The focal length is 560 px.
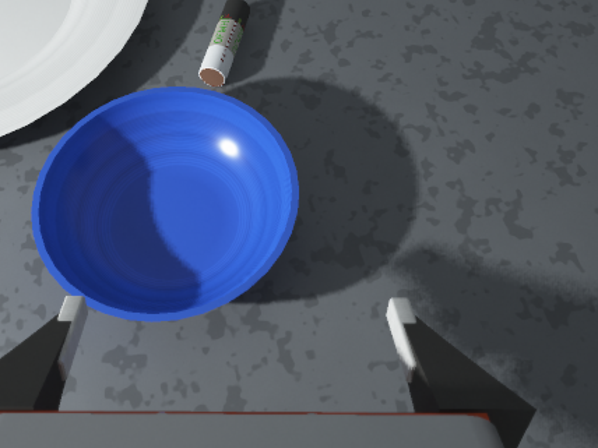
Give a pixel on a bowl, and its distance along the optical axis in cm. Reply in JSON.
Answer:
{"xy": [165, 204], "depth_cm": 25.0}

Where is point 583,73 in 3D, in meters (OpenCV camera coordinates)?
(0.142, -0.076, 0.297)

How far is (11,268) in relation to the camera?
23.8 centimetres

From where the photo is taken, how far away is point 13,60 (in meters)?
0.29

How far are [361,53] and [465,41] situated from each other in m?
0.06

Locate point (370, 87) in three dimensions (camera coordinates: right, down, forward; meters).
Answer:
(0.036, -0.070, 0.289)

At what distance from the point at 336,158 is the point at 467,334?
9.8cm

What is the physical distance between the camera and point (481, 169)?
0.883 ft

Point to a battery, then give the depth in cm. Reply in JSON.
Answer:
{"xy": [224, 42], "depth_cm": 28.2}

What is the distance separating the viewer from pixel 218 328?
230mm

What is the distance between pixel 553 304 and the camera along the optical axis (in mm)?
241

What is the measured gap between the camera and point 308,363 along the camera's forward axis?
225 millimetres

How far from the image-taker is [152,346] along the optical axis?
0.23 m

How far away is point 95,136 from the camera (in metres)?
0.24

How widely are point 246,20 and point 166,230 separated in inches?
5.05

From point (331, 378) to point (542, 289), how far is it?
97 millimetres
